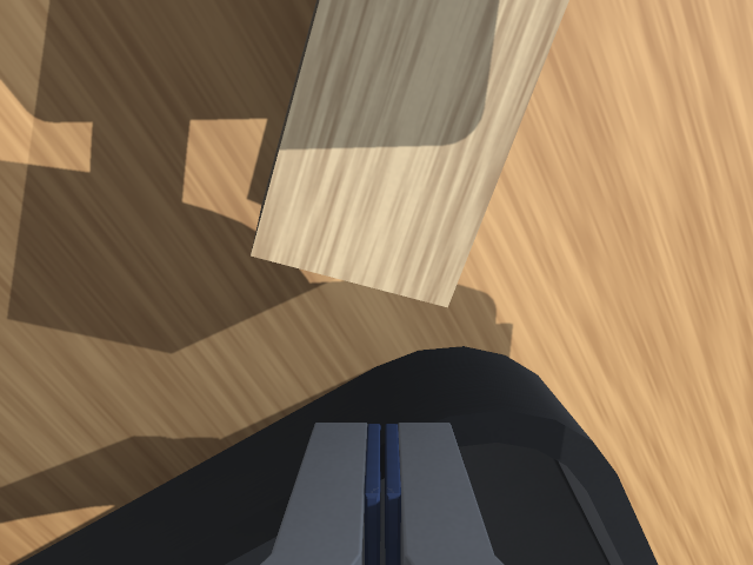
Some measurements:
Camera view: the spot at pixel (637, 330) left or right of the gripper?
right
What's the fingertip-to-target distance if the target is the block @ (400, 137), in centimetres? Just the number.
5.9
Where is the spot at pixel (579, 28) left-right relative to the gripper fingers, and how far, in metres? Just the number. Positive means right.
+0.037
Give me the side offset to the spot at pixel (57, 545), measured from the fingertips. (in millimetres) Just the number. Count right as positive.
-74
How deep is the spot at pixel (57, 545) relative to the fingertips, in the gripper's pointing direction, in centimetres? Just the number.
1.7
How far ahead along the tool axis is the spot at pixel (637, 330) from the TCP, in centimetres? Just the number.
3.7
